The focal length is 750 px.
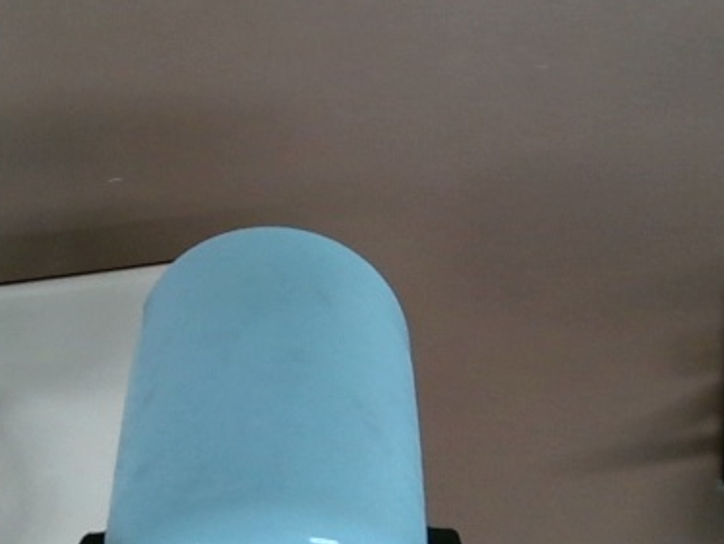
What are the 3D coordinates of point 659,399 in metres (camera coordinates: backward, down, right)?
(-0.427, 0.072, 0.165)

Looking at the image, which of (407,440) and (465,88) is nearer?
(407,440)

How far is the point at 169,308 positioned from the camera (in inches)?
6.66

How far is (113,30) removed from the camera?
1.084ft

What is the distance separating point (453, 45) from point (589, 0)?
6.6 cm

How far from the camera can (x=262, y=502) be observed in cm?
11.7

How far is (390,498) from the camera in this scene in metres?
0.129

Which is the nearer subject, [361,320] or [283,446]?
[283,446]

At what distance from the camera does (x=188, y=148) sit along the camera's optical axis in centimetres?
35.1

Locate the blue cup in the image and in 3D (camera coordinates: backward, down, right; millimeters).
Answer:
(270, 475), at (-121, 33, -15)

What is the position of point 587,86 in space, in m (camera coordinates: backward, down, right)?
(-0.368, -0.089, 0.108)

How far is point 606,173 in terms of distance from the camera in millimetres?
382

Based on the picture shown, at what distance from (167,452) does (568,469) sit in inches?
13.69

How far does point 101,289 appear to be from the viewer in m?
0.364

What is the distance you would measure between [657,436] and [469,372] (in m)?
0.121

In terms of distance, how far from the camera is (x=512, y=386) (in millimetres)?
412

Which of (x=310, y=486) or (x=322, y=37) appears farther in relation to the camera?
(x=322, y=37)

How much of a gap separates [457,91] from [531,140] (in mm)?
45
